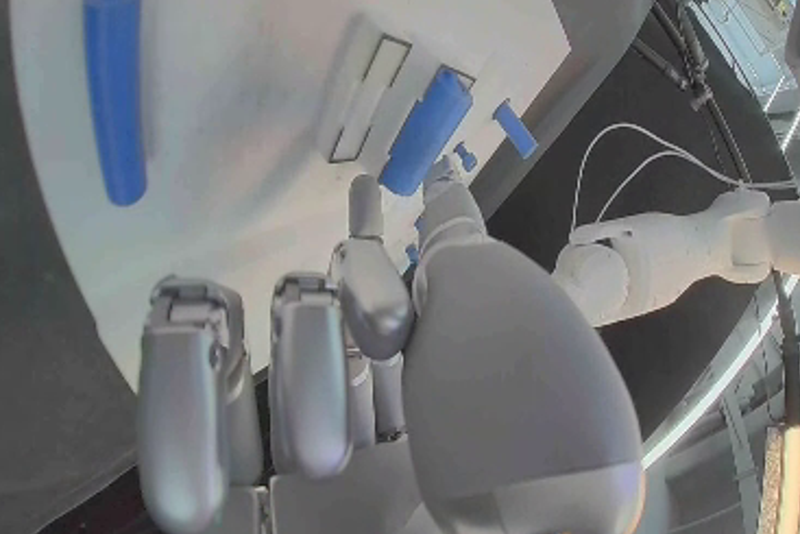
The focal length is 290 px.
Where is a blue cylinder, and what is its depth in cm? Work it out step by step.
Pixel: (430, 129)
Endpoints: (407, 120), (445, 145)
Size in pixels = √((445 − 407)² + (145 − 120)²) = 45 px
Real size ≈ 2.2 cm
Distance from the camera = focal length × real size ÷ size in pixels = 290 × 2.2 ÷ 45 = 14.2 cm
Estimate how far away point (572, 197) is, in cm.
64.6
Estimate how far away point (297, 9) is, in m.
0.08
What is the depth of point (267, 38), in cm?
7.7
